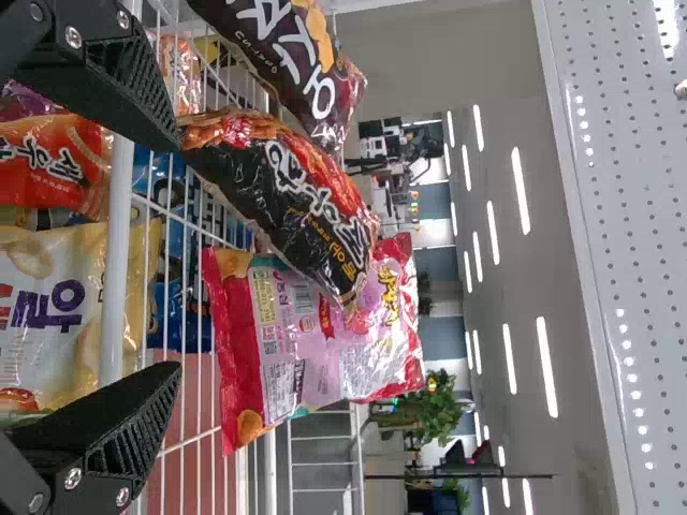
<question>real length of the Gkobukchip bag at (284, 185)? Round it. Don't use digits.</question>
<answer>nineteen centimetres</answer>
